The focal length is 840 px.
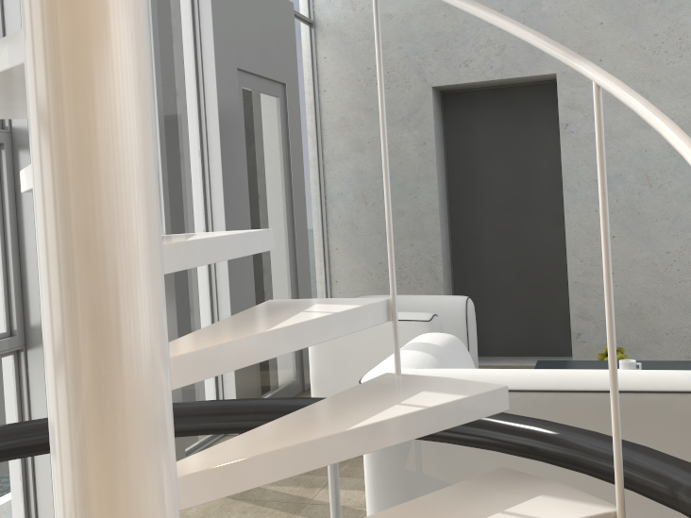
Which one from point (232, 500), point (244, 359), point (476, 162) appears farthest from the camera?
point (476, 162)

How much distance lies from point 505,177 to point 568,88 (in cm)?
86

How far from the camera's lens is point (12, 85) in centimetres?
168

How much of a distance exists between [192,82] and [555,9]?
2842 millimetres

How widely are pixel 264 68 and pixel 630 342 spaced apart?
3.17m

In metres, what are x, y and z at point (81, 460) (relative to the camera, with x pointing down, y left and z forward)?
(0.31, 0.41, 1.29)

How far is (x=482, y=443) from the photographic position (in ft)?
7.10

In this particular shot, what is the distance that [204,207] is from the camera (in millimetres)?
4643

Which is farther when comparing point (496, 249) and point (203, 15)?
point (496, 249)

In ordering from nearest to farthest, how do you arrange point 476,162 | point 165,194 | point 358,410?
1. point 358,410
2. point 165,194
3. point 476,162

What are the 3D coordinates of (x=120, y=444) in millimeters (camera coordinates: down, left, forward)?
(286, 347, 1291)

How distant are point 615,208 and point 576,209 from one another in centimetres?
27

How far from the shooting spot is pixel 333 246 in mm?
6585

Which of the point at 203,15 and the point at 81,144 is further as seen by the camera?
the point at 203,15

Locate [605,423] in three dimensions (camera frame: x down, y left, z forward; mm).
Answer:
(468, -743, 2453)

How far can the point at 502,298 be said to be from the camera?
6.58 metres

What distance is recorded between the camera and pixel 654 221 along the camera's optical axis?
5884mm

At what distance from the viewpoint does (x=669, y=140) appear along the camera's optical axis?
4.75 feet

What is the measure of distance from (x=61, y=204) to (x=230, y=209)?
3467 millimetres

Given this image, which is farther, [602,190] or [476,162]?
[476,162]

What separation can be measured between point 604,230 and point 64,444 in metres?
1.09

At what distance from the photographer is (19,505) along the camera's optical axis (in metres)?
3.13

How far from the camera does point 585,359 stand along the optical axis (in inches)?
240
